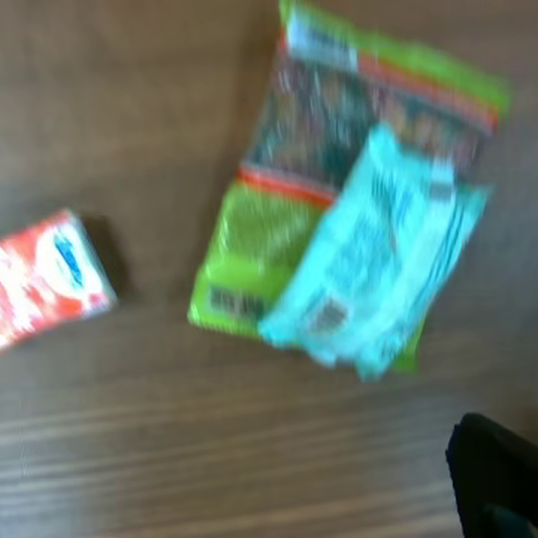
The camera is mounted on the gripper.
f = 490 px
Robot, how far are your fingertips from the red packet? Measured from the fingertips, the red packet is 17.3 cm away.
